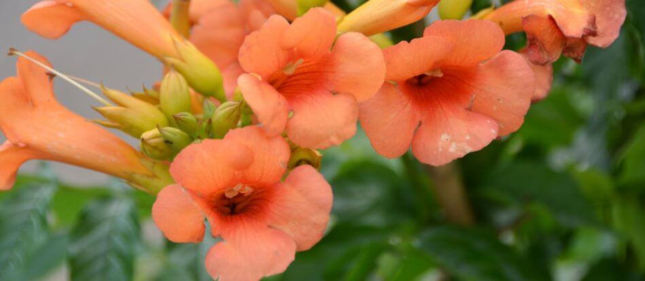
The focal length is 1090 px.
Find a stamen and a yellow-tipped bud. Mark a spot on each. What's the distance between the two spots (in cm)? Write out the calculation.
Stamen: at (60, 75), depth ≈ 35.4 cm
Yellow-tipped bud: at (130, 113), depth ≈ 34.6 cm
Gap across the image ≈ 2.7 cm
Depth gap = 35.4 − 34.6 = 0.8 cm
Total distance = √(gap across the image² + depth gap²) = √(2.7² + 0.8²) = 2.8 cm
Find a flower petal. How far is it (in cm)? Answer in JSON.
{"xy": [503, 90], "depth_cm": 33.1}
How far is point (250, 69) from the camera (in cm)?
32.0
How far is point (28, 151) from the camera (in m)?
0.356
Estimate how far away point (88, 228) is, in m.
0.436
